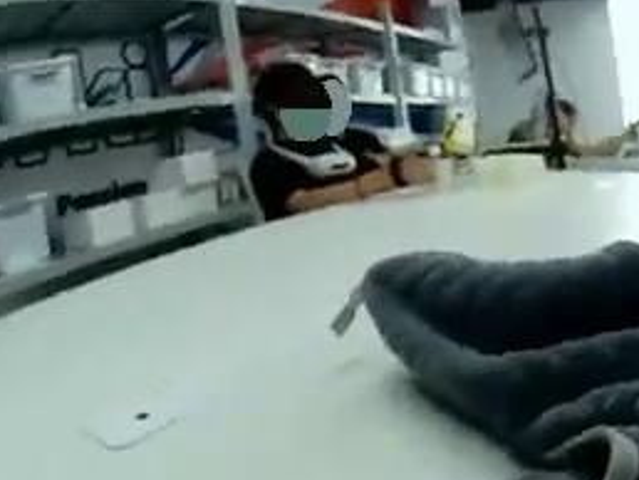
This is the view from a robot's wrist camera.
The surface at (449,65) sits 205.0 inches from the camera.
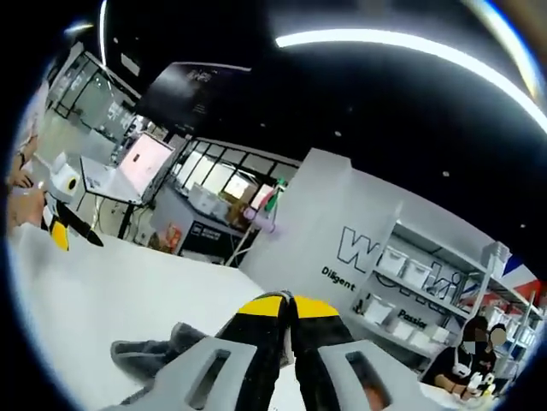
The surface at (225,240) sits 100.2 inches from the camera.
